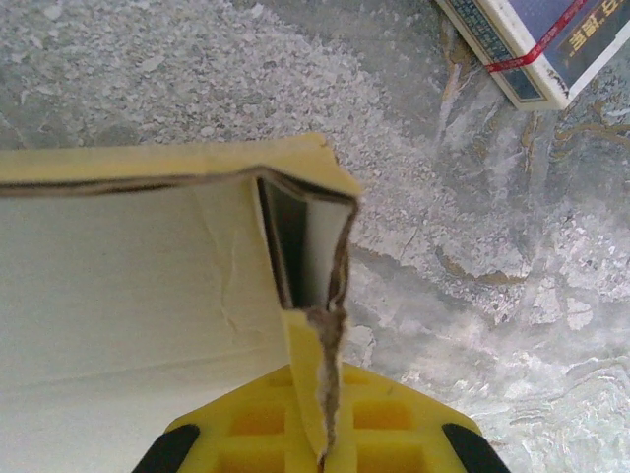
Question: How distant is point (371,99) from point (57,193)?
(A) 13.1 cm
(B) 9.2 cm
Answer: B

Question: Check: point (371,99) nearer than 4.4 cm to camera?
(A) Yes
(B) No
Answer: B

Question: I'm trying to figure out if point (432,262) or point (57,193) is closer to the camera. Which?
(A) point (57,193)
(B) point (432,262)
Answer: A

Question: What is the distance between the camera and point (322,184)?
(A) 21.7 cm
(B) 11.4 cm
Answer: B

